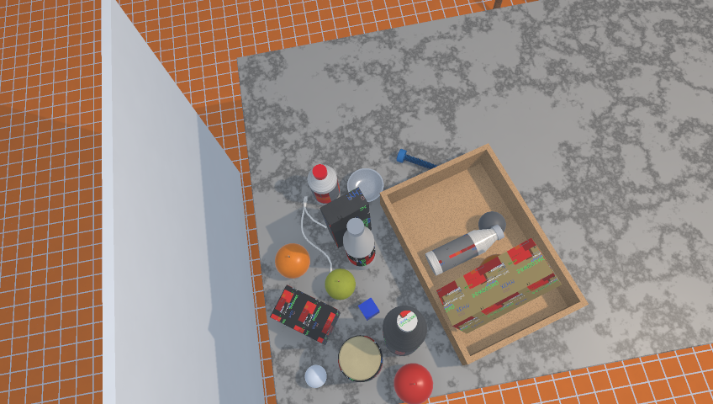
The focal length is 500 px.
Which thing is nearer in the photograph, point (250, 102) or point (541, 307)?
point (541, 307)

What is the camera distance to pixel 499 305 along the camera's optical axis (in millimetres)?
887

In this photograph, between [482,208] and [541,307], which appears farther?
[482,208]

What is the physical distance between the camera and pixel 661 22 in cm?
123.5

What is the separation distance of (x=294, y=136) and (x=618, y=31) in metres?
0.843

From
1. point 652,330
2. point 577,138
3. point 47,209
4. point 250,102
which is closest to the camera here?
point 652,330

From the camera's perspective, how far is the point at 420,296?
104.5cm

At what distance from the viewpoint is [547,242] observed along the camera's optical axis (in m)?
0.992

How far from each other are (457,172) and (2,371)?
1.717 m

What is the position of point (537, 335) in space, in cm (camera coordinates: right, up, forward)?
(36.7, -27.0, 100.5)

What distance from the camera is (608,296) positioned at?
102.2 cm

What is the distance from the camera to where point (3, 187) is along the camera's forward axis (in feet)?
6.484

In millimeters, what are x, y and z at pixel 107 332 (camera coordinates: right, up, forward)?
(-400, -209, 798)

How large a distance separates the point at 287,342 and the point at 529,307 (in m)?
0.505

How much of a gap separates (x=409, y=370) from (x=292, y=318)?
0.249 meters

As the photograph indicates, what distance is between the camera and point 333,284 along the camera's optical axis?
100.7cm

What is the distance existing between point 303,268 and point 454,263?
1.009 ft

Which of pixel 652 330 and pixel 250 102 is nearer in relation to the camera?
pixel 652 330

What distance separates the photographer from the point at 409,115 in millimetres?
1190

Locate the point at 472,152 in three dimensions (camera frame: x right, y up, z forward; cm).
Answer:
(25.0, 10.6, 106.7)

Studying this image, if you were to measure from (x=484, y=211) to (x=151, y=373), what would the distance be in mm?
740

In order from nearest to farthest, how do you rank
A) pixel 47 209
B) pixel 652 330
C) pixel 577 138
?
pixel 652 330 < pixel 577 138 < pixel 47 209

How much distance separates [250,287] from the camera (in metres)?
1.758
